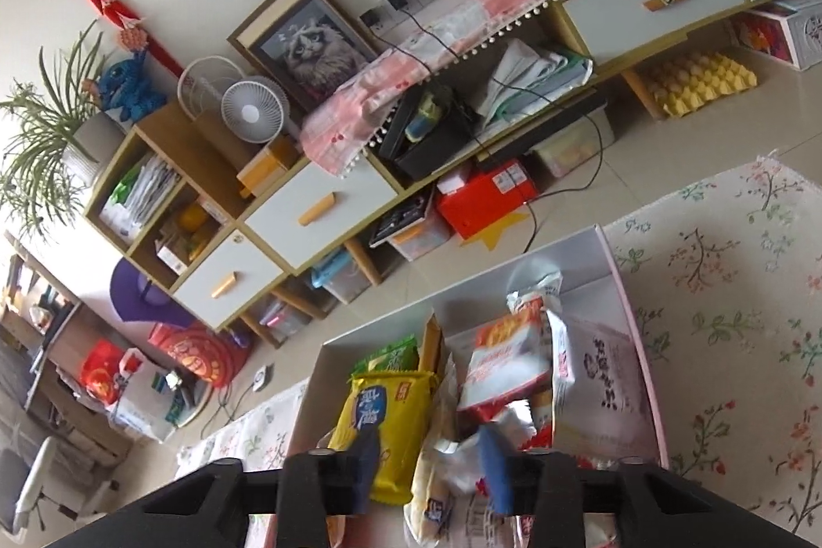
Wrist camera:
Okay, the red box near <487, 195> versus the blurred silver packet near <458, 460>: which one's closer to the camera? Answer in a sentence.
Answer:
For the red box near <487, 195> versus the blurred silver packet near <458, 460>, closer to the camera is the blurred silver packet.
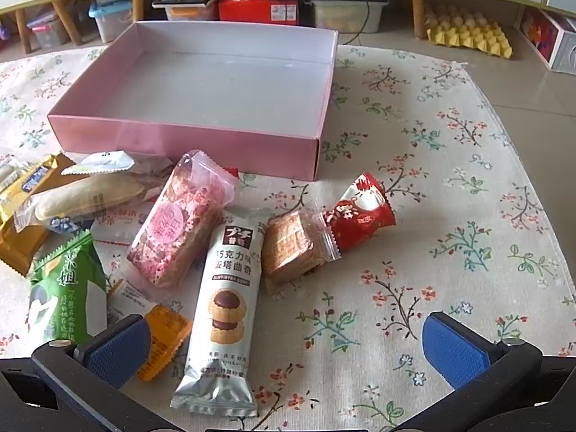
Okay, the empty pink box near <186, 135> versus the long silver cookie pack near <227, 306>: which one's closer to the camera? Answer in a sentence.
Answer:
For the empty pink box near <186, 135> versus the long silver cookie pack near <227, 306>, closer to the camera is the long silver cookie pack.
